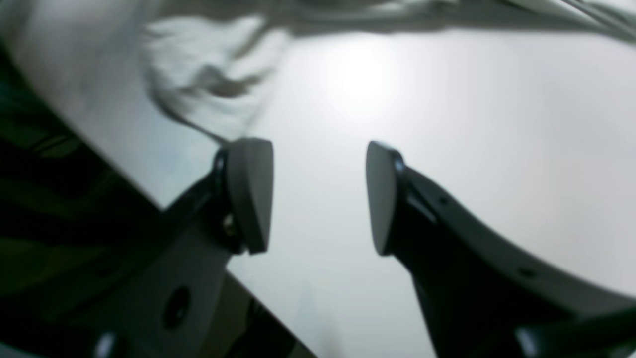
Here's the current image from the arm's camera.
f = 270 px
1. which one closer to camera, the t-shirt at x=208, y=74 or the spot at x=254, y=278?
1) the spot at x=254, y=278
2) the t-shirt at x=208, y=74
1) the spot at x=254, y=278
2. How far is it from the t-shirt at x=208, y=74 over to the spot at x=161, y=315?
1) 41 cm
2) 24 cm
2) 24 cm
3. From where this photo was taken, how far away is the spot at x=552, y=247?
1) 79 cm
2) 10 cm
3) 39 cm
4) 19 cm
4) 19 cm
